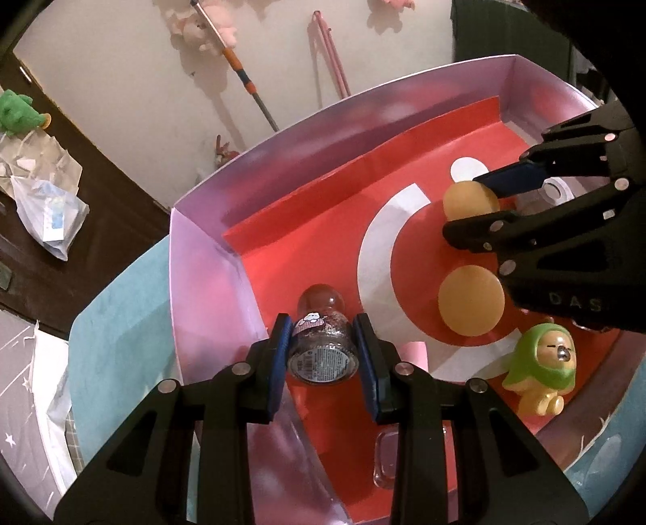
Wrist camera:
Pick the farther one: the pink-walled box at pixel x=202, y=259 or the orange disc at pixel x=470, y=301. The pink-walled box, I'd say.
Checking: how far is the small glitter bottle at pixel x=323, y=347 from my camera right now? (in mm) Depth: 93mm.
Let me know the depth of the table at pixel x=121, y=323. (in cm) Approximately 20.8cm.
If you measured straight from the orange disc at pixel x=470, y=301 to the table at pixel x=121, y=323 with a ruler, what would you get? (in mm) 321mm or so.
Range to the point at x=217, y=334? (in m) Approximately 0.120m.
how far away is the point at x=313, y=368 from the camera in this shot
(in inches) About 3.7in.
